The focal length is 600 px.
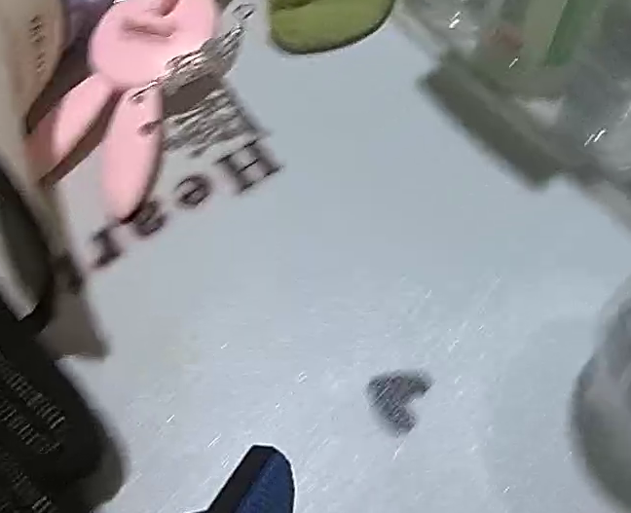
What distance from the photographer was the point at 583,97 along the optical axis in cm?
26.3

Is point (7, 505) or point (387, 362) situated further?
point (387, 362)

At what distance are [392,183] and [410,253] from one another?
3.7 centimetres

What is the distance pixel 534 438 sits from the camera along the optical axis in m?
0.197

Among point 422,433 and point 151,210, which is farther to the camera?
point 151,210

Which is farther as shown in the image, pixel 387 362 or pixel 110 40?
pixel 110 40

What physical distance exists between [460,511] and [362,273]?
0.325ft

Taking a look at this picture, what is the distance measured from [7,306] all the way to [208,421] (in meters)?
0.088

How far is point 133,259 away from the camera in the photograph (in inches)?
9.59

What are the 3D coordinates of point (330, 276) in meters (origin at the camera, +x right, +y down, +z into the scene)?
(0.006, 0.008, 0.238)

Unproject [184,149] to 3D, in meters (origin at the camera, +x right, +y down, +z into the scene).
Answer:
(-0.063, -0.050, 0.276)

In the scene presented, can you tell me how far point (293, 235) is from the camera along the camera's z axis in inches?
9.77

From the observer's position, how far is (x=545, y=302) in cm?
22.6

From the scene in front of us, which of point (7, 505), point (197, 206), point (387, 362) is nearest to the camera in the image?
point (7, 505)

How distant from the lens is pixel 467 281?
0.765ft

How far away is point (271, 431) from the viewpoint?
0.677ft

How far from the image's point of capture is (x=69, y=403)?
0.186 m

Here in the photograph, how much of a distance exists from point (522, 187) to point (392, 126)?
68mm

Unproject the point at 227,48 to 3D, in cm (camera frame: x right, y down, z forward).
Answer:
(-5.4, -11.4, 31.9)

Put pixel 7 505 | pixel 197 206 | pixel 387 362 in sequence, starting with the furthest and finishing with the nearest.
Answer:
pixel 197 206
pixel 387 362
pixel 7 505

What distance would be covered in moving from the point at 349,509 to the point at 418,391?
0.164ft

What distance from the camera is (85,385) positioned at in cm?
21.7

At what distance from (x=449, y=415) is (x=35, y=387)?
14.7 cm
